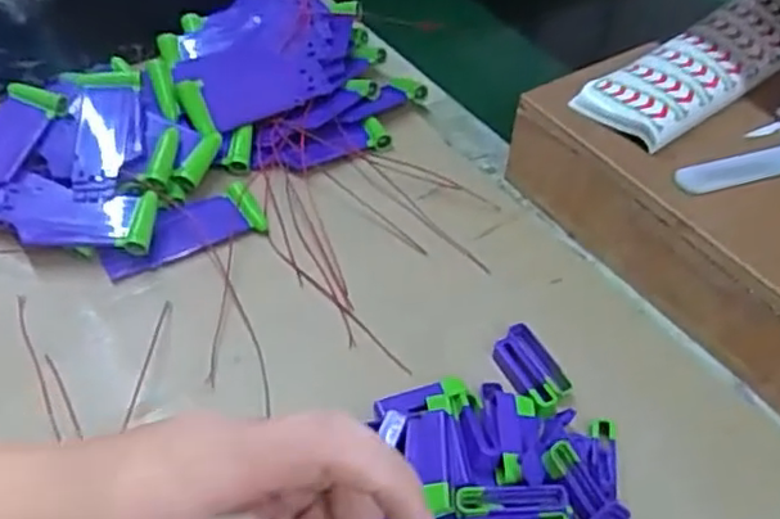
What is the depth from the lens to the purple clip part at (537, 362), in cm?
37.8
